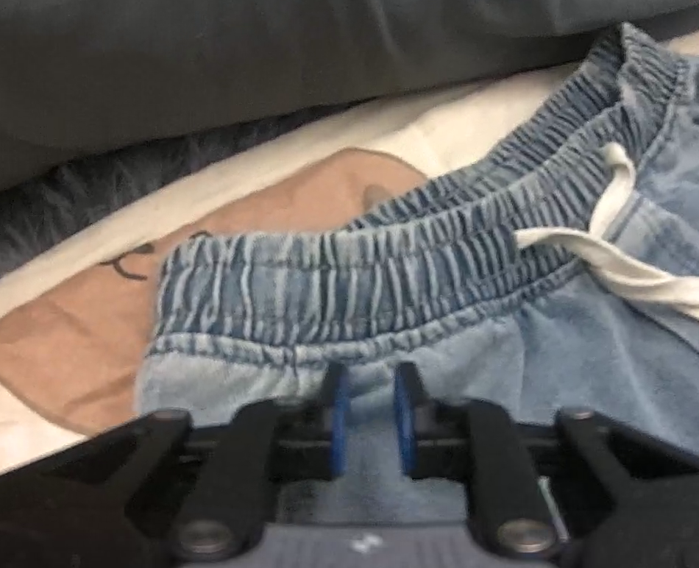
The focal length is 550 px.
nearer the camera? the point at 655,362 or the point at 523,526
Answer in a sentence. In this photo, of the point at 655,362 and the point at 523,526, the one closer to the camera is the point at 523,526.
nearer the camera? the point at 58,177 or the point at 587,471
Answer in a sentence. In this photo, of the point at 58,177 and the point at 587,471, the one closer to the camera is the point at 587,471.
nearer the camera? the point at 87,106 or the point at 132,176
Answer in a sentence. In this photo, of the point at 87,106 and the point at 132,176, the one closer to the camera is the point at 87,106.
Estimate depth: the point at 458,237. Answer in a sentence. The estimated depth of the point at 458,237 from the camera is 207mm.
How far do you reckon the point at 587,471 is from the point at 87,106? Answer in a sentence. As the crow flies, the point at 587,471 to the point at 87,106 is 199mm.
